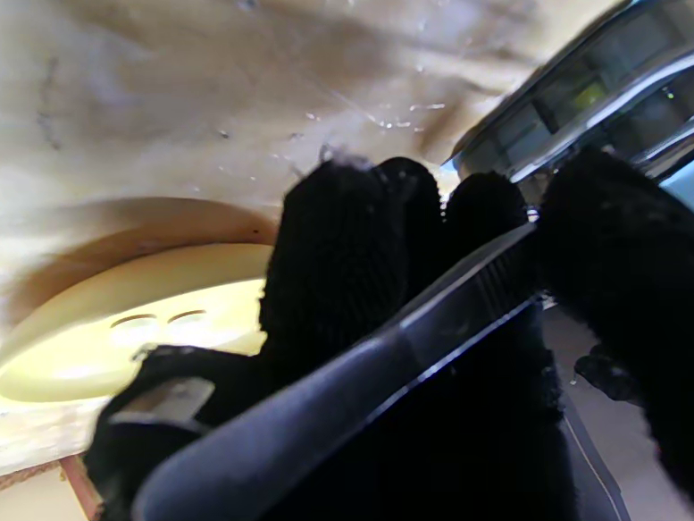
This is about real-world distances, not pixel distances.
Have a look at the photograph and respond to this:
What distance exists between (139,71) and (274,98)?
0.077 ft

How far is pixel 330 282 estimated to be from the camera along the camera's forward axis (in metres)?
0.076

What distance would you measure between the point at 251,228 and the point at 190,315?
1.60 inches

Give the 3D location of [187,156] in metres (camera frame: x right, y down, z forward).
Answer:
(-0.032, -0.021, 0.104)

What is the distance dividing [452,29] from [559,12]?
0.025 metres

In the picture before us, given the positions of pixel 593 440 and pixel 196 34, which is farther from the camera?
pixel 593 440

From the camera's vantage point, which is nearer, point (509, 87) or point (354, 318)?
point (354, 318)

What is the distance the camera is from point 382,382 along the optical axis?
0.072 m

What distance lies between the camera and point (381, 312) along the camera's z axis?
7.6 cm

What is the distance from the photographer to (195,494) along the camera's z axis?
5.7 cm

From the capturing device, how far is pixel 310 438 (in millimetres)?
65

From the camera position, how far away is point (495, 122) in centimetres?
12.5

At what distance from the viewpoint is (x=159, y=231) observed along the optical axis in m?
0.128

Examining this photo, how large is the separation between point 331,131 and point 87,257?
69 millimetres

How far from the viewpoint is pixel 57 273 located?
0.434 ft

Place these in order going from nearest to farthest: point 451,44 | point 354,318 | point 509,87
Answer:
1. point 354,318
2. point 451,44
3. point 509,87

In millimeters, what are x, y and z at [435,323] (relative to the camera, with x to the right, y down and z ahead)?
(15, 10, 78)
